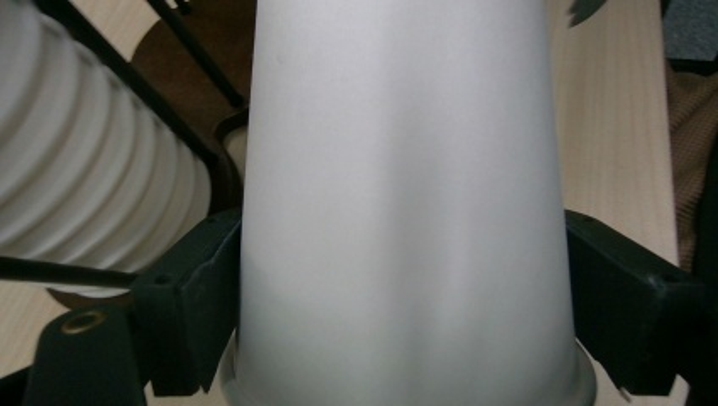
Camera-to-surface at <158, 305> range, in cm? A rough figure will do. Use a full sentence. Along the camera's viewing axis, the surface at <158, 305> is 6 cm out.
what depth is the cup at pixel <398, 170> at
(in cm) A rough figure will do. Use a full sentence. The distance from the camera to the cup at pixel <398, 170> comes out to 6 cm.
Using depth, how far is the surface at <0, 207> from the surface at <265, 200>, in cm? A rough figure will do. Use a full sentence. From the surface at <0, 207> to the surface at <265, 200> it is 9 cm.
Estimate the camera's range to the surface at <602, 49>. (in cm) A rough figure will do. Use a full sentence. The surface at <602, 49> has a depth from the camera of 20 cm.
